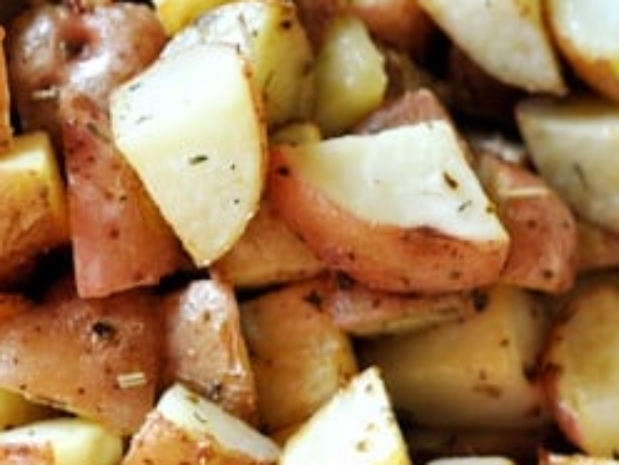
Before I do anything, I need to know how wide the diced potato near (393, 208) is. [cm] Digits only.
2.2
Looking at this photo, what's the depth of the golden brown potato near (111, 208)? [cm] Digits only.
34.9
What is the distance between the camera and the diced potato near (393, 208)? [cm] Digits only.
35.5
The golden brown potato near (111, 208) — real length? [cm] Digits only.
2.6
